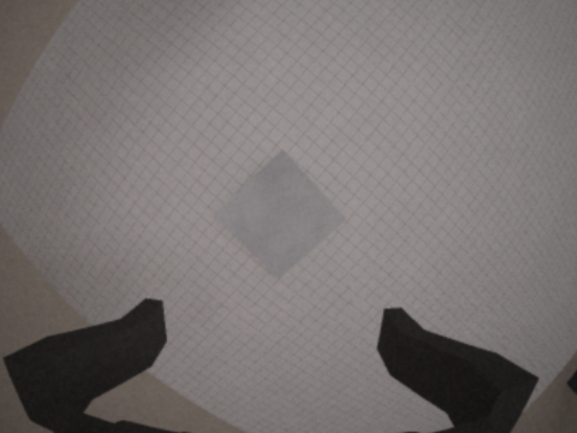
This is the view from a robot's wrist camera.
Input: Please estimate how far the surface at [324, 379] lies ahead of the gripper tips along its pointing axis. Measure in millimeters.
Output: That'd be 223 millimeters.
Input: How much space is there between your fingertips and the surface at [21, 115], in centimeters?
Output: I'd put it at 44.2 centimeters.
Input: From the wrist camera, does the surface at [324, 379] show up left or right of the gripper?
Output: From what I can see, right.
